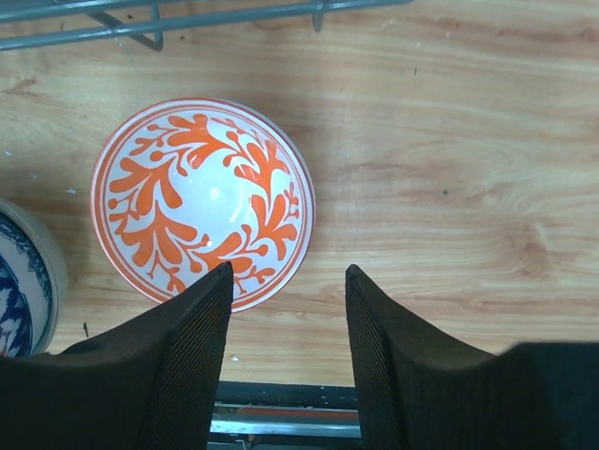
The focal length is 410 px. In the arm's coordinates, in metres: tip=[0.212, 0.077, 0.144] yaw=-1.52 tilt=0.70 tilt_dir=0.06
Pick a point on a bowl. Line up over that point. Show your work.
Bowl: at (203, 190)
Spot straight below the gripper: (294, 232)
Offset right in the image: about -0.057 m
Offset up in the image: about 0.019 m
Image right, in the arm's axes = (cos(yaw), sin(yaw)) = (cos(-1.52), sin(-1.52)) = (0.051, -0.999)
Image up, in the arm's axes = (-sin(yaw), cos(yaw)) = (0.999, 0.051)
Move = offset right * image right + offset up * image up = -0.057 * (0.051, -0.999) + 0.019 * (0.999, 0.051) = (0.016, 0.058) m
Goal = tip + move = (0.212, 0.077) + (0.016, 0.058) = (0.228, 0.135) m
Length of the move = sqrt(0.016^2 + 0.058^2) = 0.060 m
Lined up before moving (within 0.02 m)? 0.060 >= 0.02, so no
